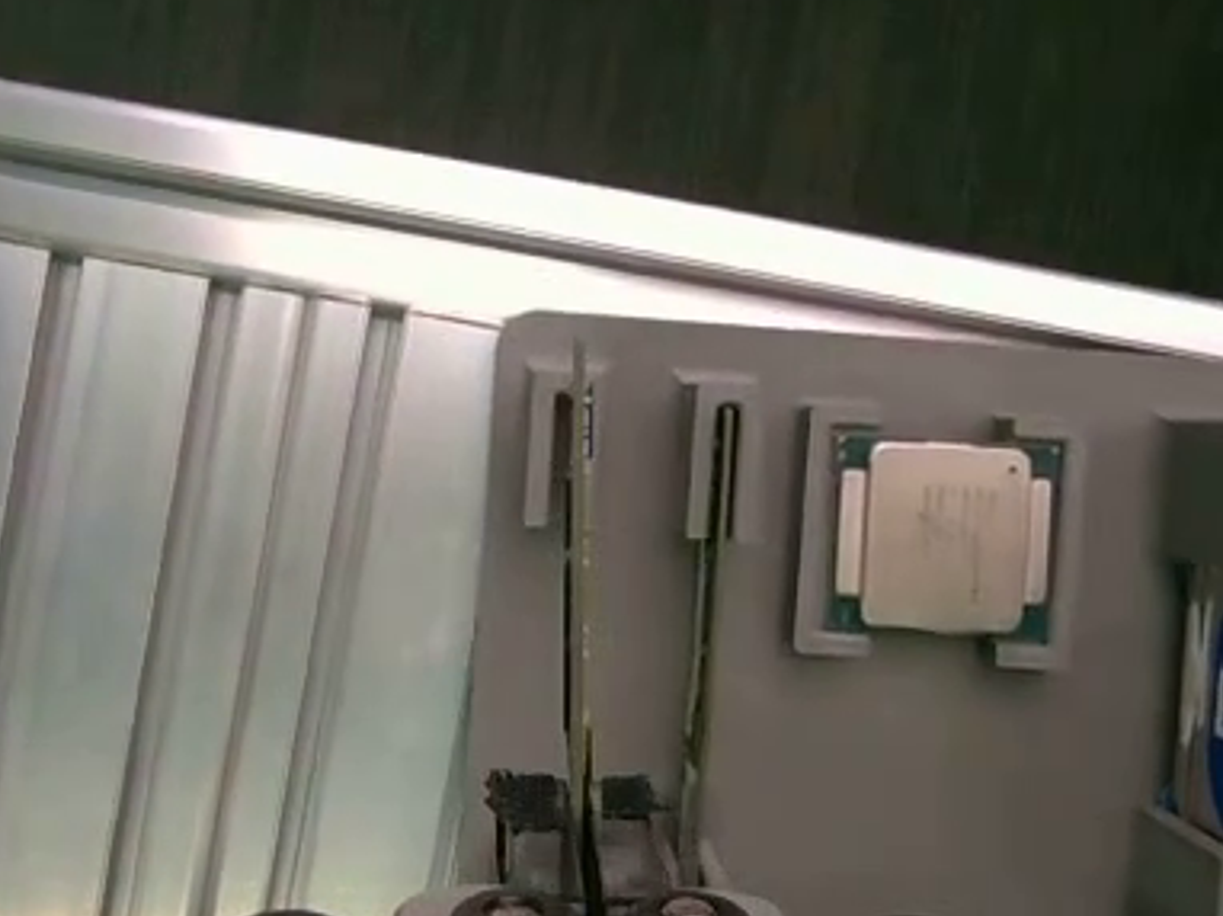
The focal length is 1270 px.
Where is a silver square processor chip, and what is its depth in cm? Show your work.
Location: (949, 504)
Opposite edges: (941, 632), (951, 447)
Span in pixels = √((951 - 941)² + (632 - 447)²) = 185 px
Actual span ≈ 4.2 cm
Depth = focal length · actual span / span in pixels = 1270 · 4.2 / 185 = 28.8 cm
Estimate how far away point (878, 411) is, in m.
0.29
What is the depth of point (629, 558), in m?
0.30
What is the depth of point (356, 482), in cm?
30.7
